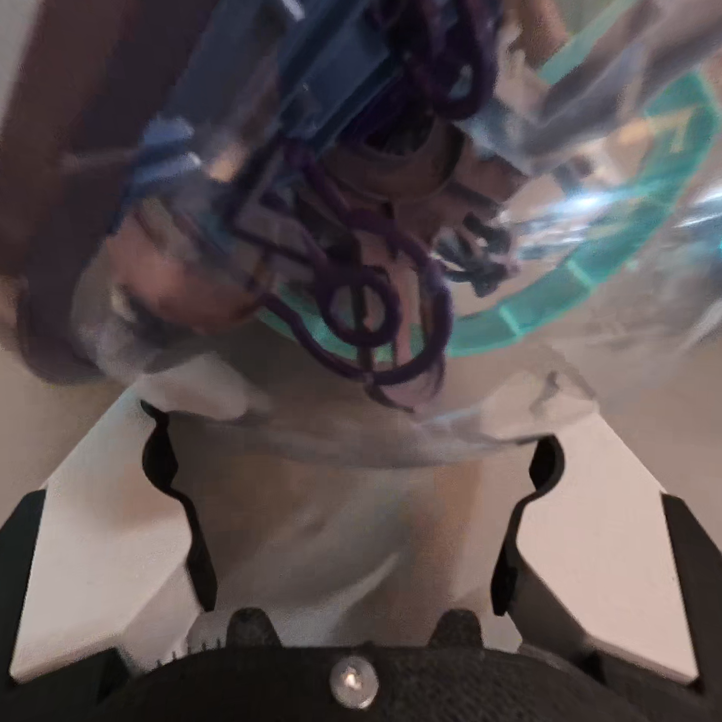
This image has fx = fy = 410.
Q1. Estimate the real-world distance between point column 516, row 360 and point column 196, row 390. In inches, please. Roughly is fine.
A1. around 2 inches

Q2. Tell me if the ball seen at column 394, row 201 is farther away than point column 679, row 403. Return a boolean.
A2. false

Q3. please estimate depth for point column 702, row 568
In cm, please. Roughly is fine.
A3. around 7 centimetres

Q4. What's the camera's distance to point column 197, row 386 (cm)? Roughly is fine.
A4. around 7 centimetres

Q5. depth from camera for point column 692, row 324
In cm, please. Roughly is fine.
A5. around 19 centimetres

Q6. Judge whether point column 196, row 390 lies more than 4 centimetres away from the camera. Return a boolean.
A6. true

